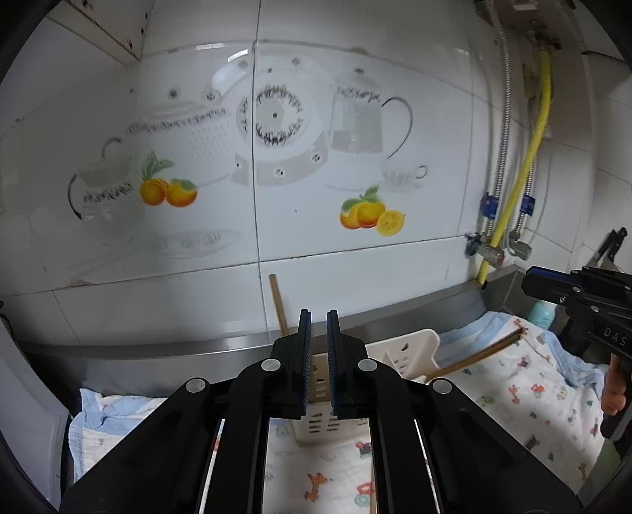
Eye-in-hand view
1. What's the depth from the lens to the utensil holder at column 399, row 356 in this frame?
roughly 29.3 centimetres
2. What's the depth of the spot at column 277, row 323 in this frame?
roughly 32.9 centimetres
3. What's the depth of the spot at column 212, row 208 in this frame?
roughly 23.6 centimetres
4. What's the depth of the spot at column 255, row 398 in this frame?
roughly 6.3 centimetres
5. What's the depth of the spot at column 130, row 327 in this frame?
roughly 25.3 centimetres
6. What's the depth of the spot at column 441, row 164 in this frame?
roughly 30.6 centimetres
